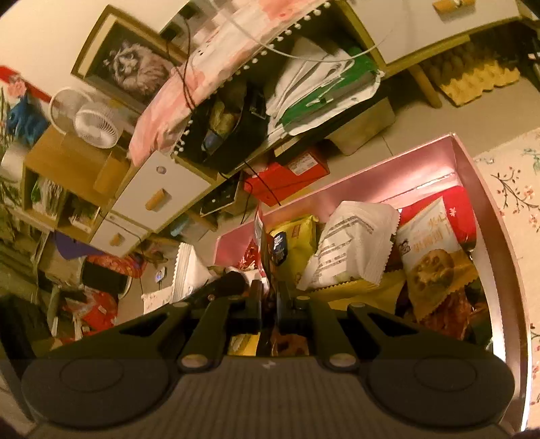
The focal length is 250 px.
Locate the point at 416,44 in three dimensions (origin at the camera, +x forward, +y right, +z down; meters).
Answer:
(0.342, 0.306, -0.381)

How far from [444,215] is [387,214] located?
39 millimetres

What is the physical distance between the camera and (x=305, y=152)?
627mm

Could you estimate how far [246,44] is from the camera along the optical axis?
0.39 meters

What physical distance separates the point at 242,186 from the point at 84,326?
5.089 feet

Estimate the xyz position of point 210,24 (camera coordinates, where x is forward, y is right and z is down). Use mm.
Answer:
(531, -168, -595)

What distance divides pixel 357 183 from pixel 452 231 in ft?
0.28

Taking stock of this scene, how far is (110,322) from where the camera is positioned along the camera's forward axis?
140.5cm

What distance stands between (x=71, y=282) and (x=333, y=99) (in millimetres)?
2080

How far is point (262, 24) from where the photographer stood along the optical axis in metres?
0.36

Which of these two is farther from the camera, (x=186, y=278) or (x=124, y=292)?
(x=124, y=292)

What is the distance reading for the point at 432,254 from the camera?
0.13m

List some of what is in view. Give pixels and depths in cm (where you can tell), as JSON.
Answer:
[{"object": "yellow packet", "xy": [297, 236], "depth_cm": 20.9}, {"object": "dark snack packet", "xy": [266, 254]}, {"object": "white packet", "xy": [354, 243], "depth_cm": 14.5}, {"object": "cookie packet", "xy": [431, 250], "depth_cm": 12.8}]

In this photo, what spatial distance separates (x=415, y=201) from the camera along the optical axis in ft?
0.57

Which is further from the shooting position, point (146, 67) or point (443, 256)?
point (146, 67)

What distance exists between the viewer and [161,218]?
2.732 ft

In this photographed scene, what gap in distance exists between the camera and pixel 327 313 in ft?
0.26
